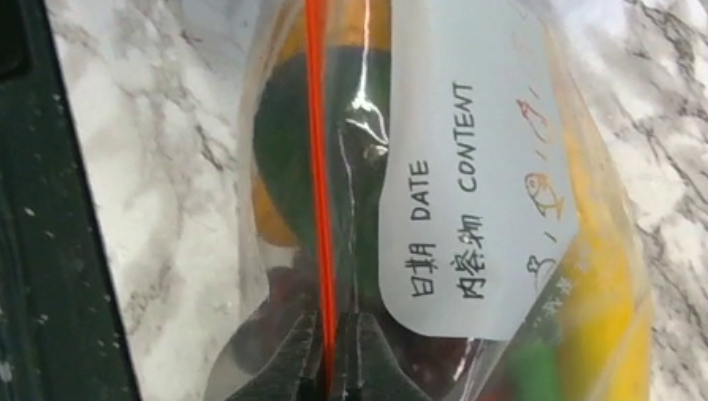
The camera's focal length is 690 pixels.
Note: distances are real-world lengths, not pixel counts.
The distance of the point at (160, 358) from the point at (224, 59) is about 16.2 centimetres.
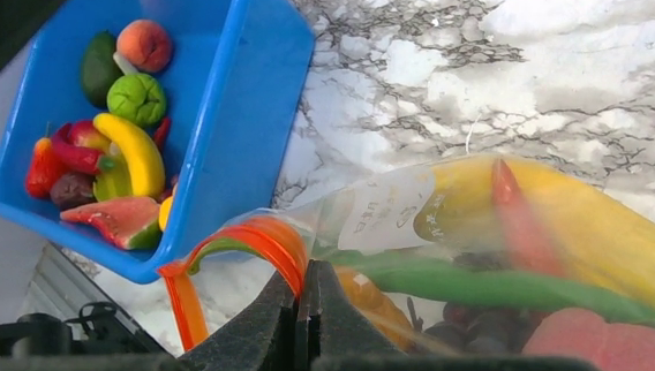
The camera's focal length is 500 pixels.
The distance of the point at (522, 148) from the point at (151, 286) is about 43.5 centimetres.
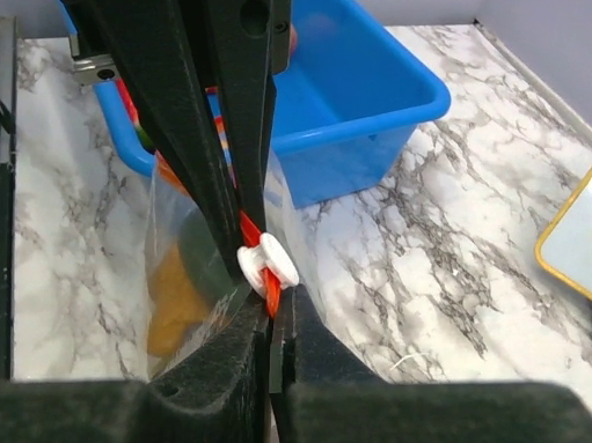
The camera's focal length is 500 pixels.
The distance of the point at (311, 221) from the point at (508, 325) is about 21.4 centimetres.
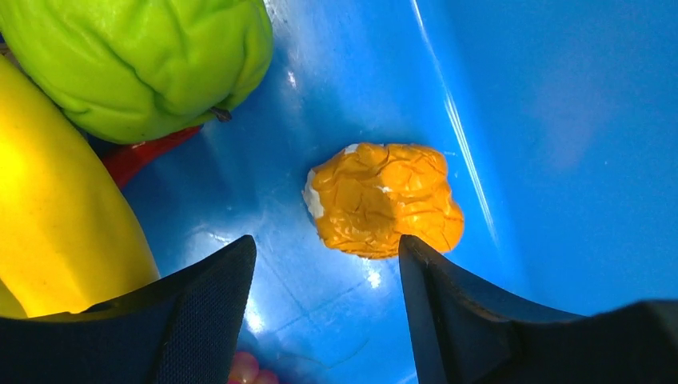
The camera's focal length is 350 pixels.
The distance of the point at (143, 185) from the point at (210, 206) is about 2.9 centimetres.
